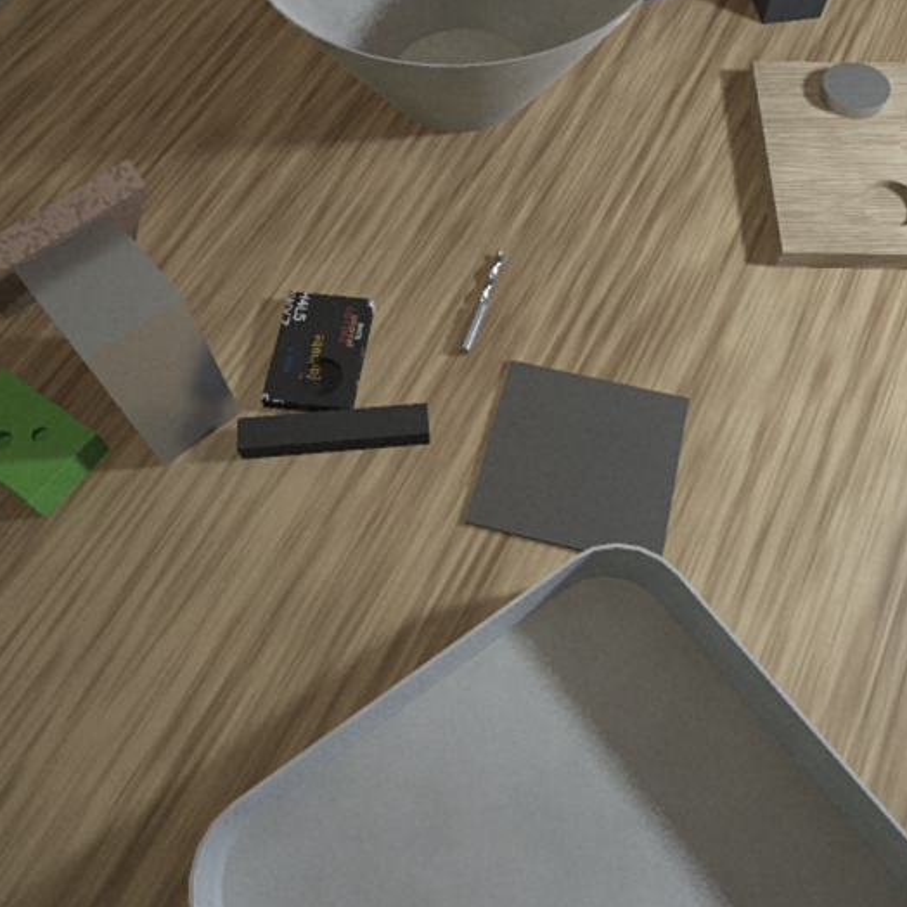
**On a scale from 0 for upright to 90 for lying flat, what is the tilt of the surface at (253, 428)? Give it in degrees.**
90 deg

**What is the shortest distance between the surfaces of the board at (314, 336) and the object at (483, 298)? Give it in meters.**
0.052 meters

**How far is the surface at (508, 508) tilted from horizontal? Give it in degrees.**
0 deg

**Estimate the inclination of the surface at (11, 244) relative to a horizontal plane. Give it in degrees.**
37 deg

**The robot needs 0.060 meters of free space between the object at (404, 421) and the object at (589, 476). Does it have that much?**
no

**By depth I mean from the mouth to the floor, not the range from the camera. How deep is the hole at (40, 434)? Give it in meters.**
0.004 meters

